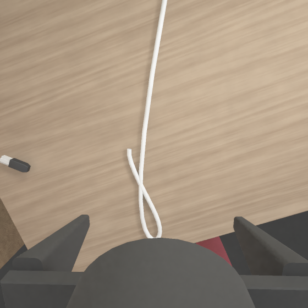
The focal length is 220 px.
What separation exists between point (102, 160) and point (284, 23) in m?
0.33

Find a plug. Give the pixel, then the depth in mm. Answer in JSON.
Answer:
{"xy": [15, 164], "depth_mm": 356}

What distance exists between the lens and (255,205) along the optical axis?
37.2cm

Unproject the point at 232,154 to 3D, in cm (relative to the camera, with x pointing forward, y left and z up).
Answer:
(35.4, -12.5, -0.1)

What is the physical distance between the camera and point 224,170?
1.181 ft

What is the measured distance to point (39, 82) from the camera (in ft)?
1.11

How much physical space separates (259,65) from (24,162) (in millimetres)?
393

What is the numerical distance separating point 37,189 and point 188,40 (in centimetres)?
33.6

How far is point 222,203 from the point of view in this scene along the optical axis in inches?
14.68

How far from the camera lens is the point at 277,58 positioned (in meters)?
0.32

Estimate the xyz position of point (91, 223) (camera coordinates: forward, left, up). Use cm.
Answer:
(38.8, 10.8, -12.0)

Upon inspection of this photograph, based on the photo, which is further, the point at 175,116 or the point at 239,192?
the point at 239,192

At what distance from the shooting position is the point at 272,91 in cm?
33.1

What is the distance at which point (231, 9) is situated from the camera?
0.31 metres

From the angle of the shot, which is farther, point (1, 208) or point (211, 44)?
point (1, 208)

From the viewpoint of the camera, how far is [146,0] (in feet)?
1.01

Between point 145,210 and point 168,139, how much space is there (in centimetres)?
12.8

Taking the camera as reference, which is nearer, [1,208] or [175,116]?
[175,116]
